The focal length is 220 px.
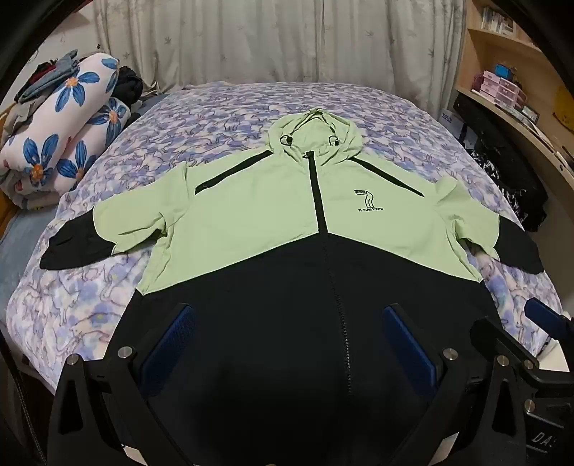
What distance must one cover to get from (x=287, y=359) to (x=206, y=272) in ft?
0.536

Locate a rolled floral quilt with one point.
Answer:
(72, 133)

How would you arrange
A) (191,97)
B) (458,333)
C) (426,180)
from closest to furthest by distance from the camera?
(458,333), (426,180), (191,97)

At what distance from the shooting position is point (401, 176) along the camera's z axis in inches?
18.53

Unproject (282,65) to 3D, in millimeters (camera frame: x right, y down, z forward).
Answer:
(-21, -1113, 1055)

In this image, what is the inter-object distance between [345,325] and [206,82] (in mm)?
1605

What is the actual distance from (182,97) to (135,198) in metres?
0.858

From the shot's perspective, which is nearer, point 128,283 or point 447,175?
point 128,283

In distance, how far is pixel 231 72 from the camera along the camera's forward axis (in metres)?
1.091

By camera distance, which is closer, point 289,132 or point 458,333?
point 458,333

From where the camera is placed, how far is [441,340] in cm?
21.4

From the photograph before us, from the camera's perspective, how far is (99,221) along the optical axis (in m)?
0.372

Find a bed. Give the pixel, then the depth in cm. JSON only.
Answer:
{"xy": [222, 108], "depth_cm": 73.1}

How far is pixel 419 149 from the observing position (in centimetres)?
58.1

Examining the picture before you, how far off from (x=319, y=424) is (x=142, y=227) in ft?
1.295

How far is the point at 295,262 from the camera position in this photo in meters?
0.311

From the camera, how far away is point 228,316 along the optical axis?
0.251 m

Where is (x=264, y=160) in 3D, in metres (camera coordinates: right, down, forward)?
(-0.048, -0.187, 0.476)

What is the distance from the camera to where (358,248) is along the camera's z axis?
1.089 feet

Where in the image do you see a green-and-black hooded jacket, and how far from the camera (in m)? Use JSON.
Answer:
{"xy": [251, 215], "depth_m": 0.375}
